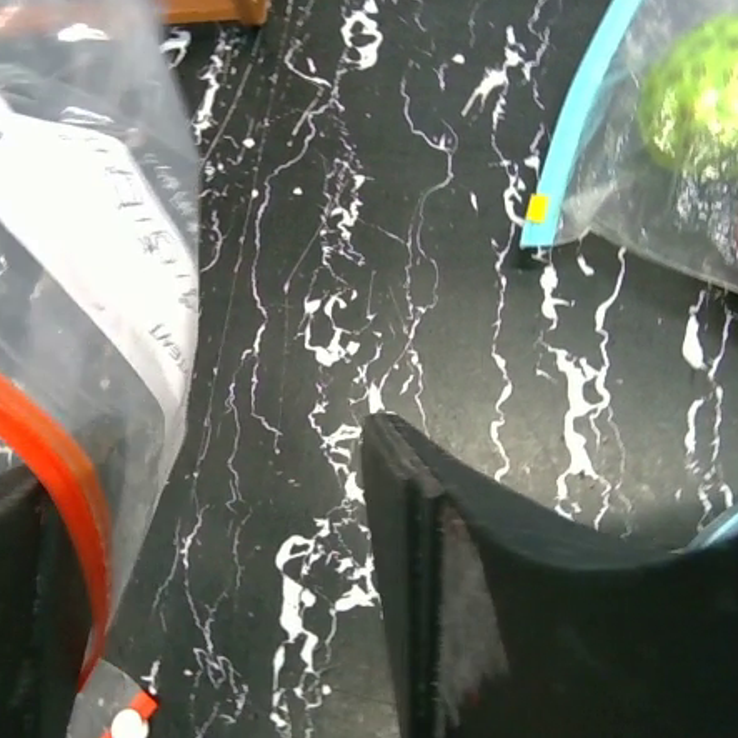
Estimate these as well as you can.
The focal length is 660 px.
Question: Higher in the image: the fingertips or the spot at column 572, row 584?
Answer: the fingertips

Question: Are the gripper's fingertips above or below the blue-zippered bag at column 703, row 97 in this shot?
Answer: below

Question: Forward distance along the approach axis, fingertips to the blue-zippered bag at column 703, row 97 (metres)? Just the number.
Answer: 0.183

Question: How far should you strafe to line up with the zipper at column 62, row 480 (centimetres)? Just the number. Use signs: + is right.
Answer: -2.6

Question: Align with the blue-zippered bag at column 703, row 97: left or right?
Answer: right

